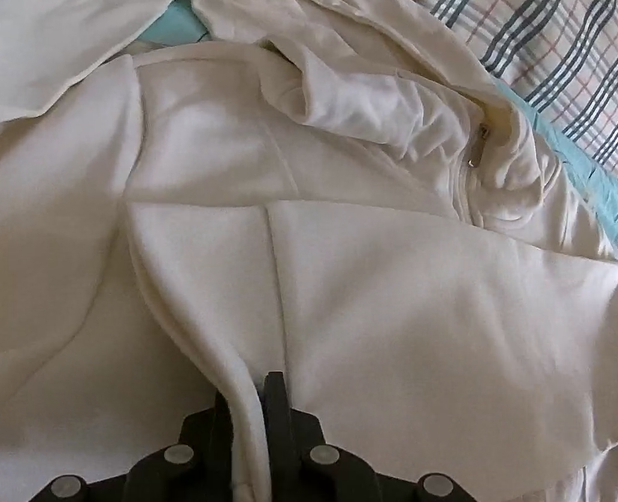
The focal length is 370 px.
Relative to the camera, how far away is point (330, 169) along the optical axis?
191 millimetres

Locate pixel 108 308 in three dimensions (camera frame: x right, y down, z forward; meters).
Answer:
(-0.073, 0.020, 0.120)

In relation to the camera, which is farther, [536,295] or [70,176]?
[536,295]

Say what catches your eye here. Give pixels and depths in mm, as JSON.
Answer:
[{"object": "cream zip-up hooded jacket", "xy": [406, 305], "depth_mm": 173}]

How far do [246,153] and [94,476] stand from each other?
15.0cm

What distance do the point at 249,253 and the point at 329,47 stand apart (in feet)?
0.569

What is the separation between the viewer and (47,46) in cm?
14.2

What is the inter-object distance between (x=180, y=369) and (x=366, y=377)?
3.02 inches

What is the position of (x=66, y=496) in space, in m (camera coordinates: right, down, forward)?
(-0.053, 0.055, 0.056)

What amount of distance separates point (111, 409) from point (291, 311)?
0.252 ft

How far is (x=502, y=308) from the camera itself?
0.210 m

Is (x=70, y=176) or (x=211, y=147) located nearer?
(x=70, y=176)

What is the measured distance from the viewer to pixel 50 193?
11.8 cm

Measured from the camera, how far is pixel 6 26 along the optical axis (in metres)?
0.132

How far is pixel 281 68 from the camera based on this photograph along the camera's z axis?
6.64 inches

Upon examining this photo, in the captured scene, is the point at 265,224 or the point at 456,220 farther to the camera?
the point at 456,220

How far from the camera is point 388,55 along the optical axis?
0.789ft

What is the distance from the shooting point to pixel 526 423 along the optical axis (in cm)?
17.5
